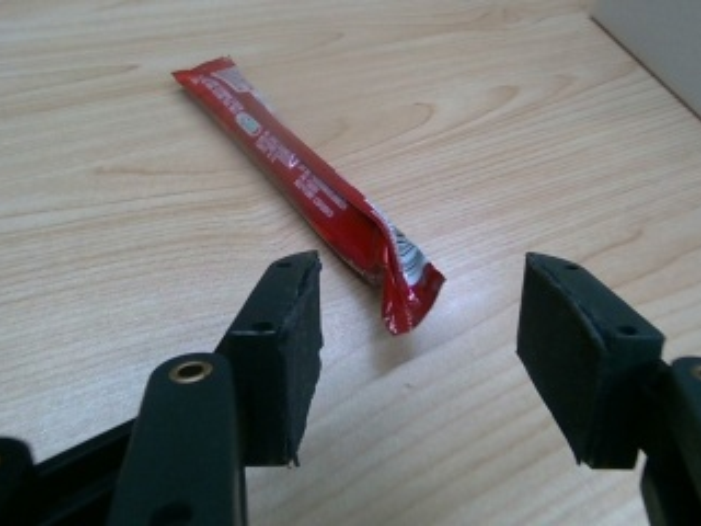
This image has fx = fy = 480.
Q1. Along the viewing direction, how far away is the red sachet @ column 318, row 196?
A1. It's roughly 16.3 cm from the lens.

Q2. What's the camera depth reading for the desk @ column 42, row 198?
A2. The desk @ column 42, row 198 sits about 16.8 cm away.

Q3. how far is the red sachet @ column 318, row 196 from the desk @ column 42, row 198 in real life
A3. My estimate is 9.5 cm.

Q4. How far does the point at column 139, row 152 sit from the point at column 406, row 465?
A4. I get 14.7 cm.

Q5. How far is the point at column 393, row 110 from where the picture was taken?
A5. Its depth is about 21.2 cm.

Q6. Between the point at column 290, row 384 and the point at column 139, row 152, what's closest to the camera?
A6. The point at column 290, row 384 is the nearer one.

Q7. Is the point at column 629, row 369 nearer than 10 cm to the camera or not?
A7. yes

